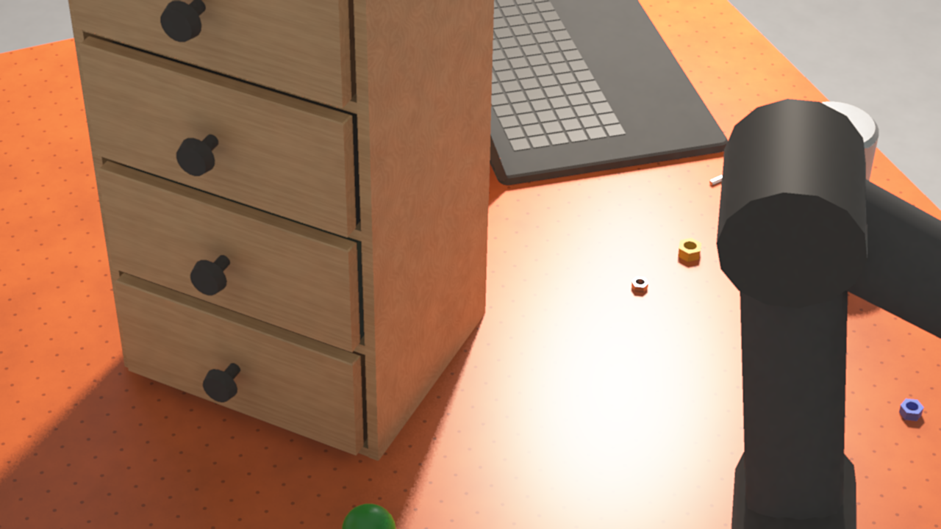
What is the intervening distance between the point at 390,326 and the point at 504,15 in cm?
62.4

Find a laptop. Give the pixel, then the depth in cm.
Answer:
[588, 92], 174.0 cm

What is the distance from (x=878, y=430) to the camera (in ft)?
4.615

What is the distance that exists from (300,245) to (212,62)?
0.490 feet

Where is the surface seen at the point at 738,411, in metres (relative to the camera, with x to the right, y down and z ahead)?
(0.216, 0.118, 1.421)

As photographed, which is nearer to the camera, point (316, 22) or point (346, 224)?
point (316, 22)

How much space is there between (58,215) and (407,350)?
1.376 ft

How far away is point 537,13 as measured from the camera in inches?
72.73

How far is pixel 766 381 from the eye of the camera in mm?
999

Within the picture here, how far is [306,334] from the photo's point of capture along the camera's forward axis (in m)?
1.303

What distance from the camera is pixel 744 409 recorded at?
3.417ft

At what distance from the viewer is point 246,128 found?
47.32 inches

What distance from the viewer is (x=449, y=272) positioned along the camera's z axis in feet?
4.572

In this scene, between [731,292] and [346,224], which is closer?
[346,224]

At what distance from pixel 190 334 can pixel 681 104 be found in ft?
1.952

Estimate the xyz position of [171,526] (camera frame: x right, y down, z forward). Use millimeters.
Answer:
(-224, 196, 1319)

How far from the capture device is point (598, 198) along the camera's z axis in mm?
1631
